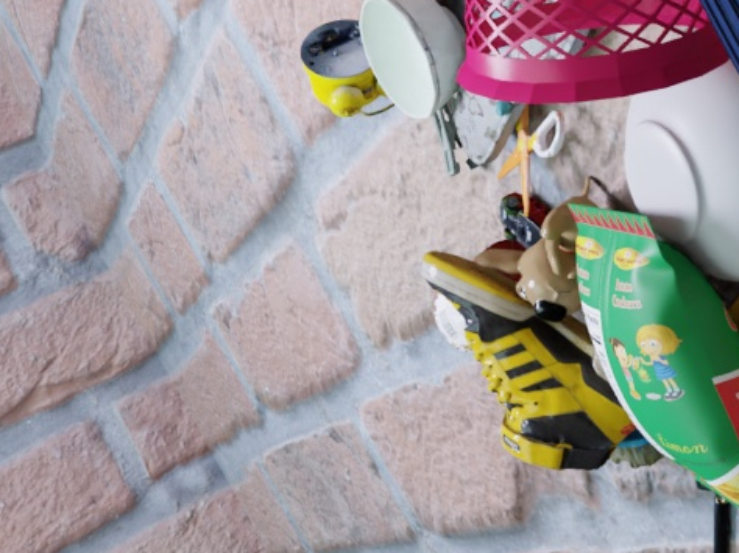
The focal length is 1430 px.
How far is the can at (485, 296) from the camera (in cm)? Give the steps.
Edge pixels: (447, 253), (467, 349)
True span across the view ≈ 9.4 cm
Span in pixels = √((467 - 447)² + (349 - 253)²) = 98 px
Distance = focal length × true span / span in pixels = 1430 × 9.4 / 98 = 137.2 cm
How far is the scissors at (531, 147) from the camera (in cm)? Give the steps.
Edge pixels: (560, 112), (524, 213)
True span across the view ≈ 9.0 cm
Span in pixels = √((560 - 524)² + (213 - 112)²) = 107 px
Distance = focal length × true span / span in pixels = 1430 × 9.0 / 107 = 120.3 cm
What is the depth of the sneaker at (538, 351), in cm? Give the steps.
Edge pixels: (458, 255), (590, 470)
True span across the view ≈ 22.0 cm
Span in pixels = √((590 - 458)² + (470 - 255)²) = 252 px
Distance = focal length × true span / span in pixels = 1430 × 22.0 / 252 = 124.8 cm
